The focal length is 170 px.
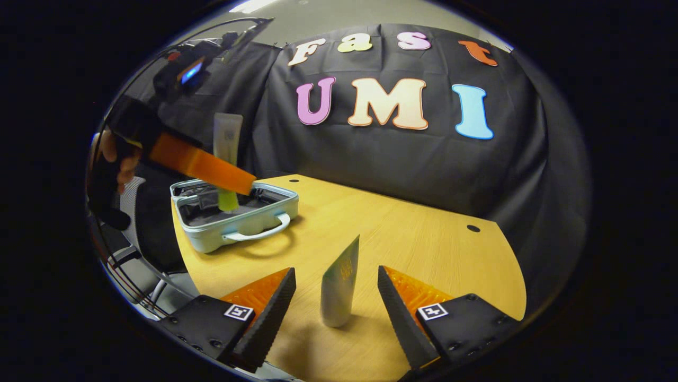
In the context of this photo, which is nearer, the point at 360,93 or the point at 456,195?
the point at 456,195

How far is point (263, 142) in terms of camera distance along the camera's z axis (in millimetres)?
1110

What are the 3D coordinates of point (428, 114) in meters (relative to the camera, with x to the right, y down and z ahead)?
(0.394, -0.405, 0.596)

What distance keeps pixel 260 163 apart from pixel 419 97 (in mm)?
1142

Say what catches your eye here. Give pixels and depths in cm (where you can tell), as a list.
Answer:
- yellow wooden table [413,239]: 42.7 cm
- pale blue open suitcase [238,217]: 31.3 cm
- green tube [339,286]

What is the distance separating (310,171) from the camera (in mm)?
978

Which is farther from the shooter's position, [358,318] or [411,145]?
[411,145]

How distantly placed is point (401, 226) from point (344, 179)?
47.2 cm

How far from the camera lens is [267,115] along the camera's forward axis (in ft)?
3.401

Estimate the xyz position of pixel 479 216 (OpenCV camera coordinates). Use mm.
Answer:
(641, 111, 573)

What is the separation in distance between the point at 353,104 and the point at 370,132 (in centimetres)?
19.8

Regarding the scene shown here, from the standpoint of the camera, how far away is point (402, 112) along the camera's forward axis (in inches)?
25.46

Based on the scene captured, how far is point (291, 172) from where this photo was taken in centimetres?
106.5

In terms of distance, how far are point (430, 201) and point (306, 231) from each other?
0.566 m

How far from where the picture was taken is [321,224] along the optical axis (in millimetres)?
476

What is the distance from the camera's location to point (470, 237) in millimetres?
412

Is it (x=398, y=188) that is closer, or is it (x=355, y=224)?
(x=355, y=224)

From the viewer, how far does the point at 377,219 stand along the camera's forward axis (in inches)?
21.15
